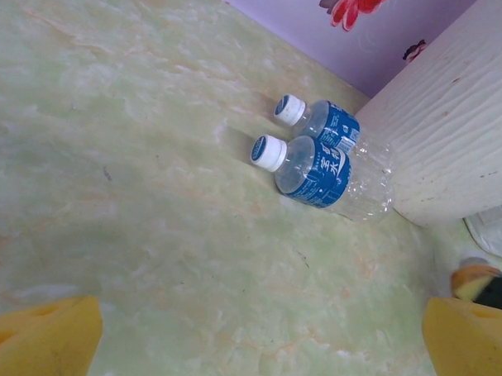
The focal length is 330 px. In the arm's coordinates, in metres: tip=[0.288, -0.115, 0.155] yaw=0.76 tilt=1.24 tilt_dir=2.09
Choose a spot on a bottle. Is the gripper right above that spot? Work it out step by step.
Bottle: pixel (317, 174)
Going straight down, the gripper lands at: (125, 360)
Offset right in the picture ~ 0.116 m
Offset up in the picture ~ 0.156 m
Picture right, in the arm's axes = (cos(yaw), sin(yaw)) = (cos(0.76), sin(0.76)) = (0.725, 0.689)
Picture up, in the arm's axes = (-sin(yaw), cos(yaw)) = (-0.689, 0.725)
Move = offset right * picture right + offset up * picture up = 0.116 * (0.725, 0.689) + 0.156 * (-0.689, 0.725) = (-0.023, 0.193) m
Goal = tip + move = (0.288, -0.115) + (-0.023, 0.193) = (0.265, 0.078) m
Length of the move = sqrt((-0.023)**2 + 0.193**2) = 0.194 m
Lined up (within 0.02 m)? 0.194 >= 0.02, so no
